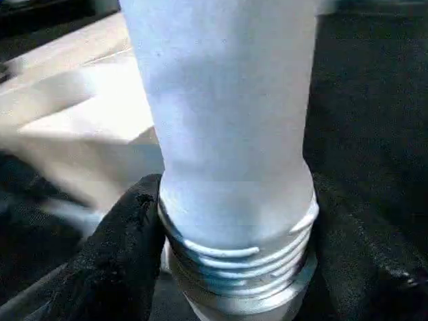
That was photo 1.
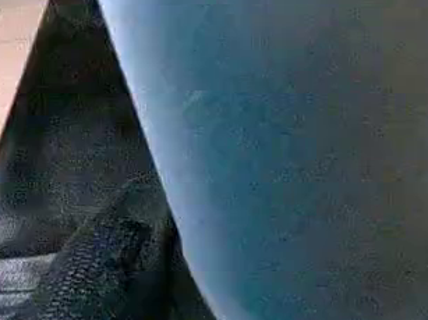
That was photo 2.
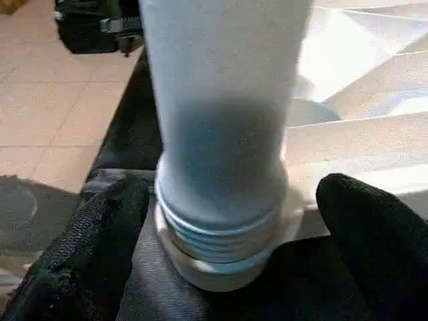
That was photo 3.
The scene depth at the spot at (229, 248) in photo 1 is 75 mm.
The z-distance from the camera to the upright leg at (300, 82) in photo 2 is 52 mm.
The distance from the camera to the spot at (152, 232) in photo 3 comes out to 149 mm.
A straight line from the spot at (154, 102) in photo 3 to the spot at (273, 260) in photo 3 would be 161 mm long.
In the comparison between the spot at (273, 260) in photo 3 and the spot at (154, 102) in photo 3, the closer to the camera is the spot at (273, 260) in photo 3.
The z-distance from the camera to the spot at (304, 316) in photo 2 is 73 mm.
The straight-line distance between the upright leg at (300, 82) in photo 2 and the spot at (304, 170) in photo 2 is 11 mm.
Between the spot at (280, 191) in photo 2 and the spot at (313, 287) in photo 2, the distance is 16 mm.
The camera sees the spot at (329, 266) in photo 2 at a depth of 67 mm.
